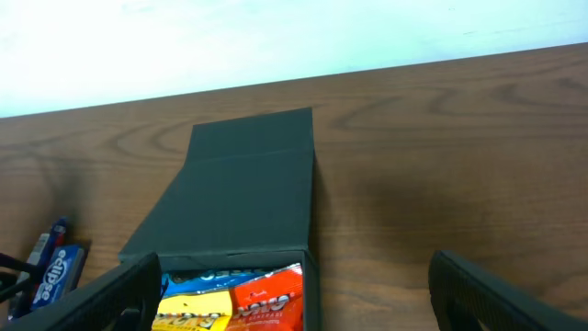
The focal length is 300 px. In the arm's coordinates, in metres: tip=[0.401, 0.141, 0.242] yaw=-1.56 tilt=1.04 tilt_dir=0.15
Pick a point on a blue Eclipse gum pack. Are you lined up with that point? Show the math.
Blue Eclipse gum pack: at (66, 263)
Spot straight below the gripper: below the image
Offset right in the image: about -0.357 m
Offset up in the image: about 0.084 m
Image right, in the arm's axes = (cos(yaw), sin(yaw)) = (cos(-1.56), sin(-1.56)) = (0.011, -1.000)
Image up, in the arm's axes = (-sin(yaw), cos(yaw)) = (1.000, 0.011)
Move = offset right * image right + offset up * image up = -0.357 * (0.011, -1.000) + 0.084 * (1.000, 0.011) = (0.080, 0.358) m
Target = tip + move = (0.401, 0.141) + (0.080, 0.358) = (0.481, 0.499) m
Length of the move = sqrt(0.080^2 + 0.358^2) = 0.367 m
Lined up (within 0.02 m)? 0.367 >= 0.02, so no
